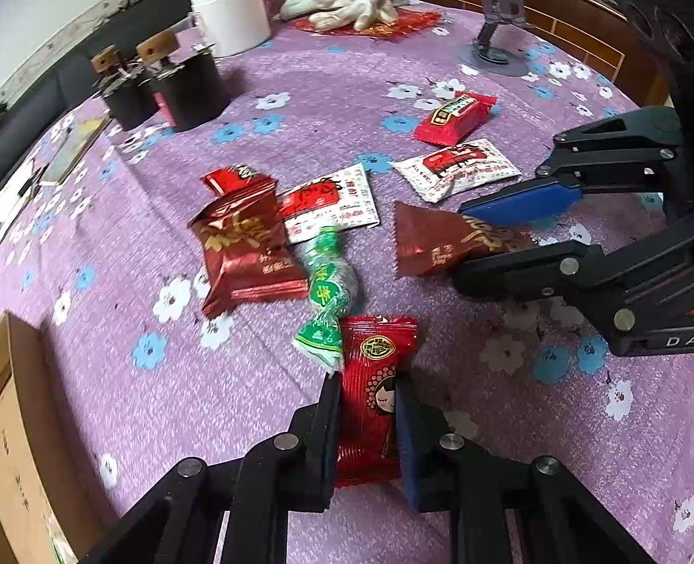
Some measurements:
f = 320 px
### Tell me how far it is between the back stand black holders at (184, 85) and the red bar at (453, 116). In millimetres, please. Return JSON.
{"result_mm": 199}

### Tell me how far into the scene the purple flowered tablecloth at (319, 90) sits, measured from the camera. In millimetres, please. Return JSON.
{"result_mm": 228}

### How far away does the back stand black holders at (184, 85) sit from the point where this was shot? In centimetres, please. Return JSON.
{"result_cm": 18.8}

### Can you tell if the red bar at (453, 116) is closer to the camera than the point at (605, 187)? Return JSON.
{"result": false}

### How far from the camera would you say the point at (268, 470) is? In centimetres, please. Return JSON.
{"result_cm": 6.6}

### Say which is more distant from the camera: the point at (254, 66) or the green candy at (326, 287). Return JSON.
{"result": "point at (254, 66)"}

